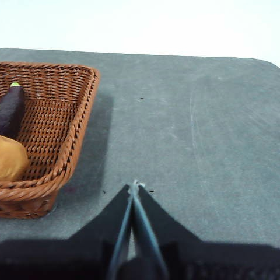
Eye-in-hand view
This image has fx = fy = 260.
Q: The reddish-brown wicker basket at (70,131): less than 50 cm from camera? Answer in JSON.
A: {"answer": true}
Q: the dark purple eggplant at (6,113) vs the point at (220,25), which is further away
Answer in JSON.
A: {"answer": "point at (220,25)"}
Q: Need the closer of the point at (213,50) and the point at (143,155) to the camera. Answer in JSON.
A: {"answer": "point at (143,155)"}
Q: Roughly how far is the dark purple eggplant at (6,113) from the reddish-brown wicker basket at (70,131) in the actual scene in centimetres? Answer in JSON.
A: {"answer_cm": 10.0}
